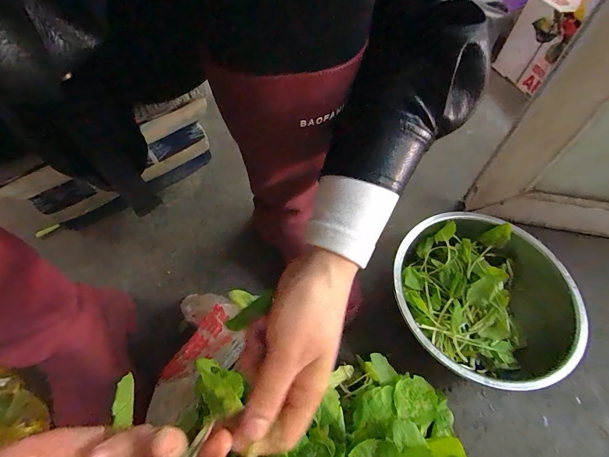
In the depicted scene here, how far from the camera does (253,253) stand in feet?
1.787

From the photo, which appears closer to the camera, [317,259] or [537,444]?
[317,259]

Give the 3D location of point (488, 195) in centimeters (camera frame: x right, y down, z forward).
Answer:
(33.9, -6.1, 58.2)

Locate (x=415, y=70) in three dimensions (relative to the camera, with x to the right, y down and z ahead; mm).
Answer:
(76, -108, 216)

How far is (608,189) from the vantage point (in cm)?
53.0

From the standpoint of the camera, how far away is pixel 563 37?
66.4 centimetres

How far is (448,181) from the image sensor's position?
67.0 cm

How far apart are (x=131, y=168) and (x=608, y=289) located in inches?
31.14

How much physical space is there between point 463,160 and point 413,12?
1.761ft

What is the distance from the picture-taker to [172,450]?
177 millimetres

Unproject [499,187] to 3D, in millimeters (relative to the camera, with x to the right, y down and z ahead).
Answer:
(342, -72, 558)

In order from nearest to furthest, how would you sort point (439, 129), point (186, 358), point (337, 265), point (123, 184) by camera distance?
point (337, 265) < point (439, 129) < point (123, 184) < point (186, 358)

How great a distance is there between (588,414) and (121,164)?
702 millimetres

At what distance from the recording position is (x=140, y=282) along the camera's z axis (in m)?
0.538

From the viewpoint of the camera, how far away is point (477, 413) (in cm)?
44.9

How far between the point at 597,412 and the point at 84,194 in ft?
2.813

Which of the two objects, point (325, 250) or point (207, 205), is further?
point (207, 205)

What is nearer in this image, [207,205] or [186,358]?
[186,358]

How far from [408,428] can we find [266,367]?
19.0cm

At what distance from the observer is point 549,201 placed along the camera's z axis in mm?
557

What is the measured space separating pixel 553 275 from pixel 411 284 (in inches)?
9.76

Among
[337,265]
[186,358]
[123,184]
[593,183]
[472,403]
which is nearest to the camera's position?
[337,265]

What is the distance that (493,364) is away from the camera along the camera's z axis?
1.449 feet
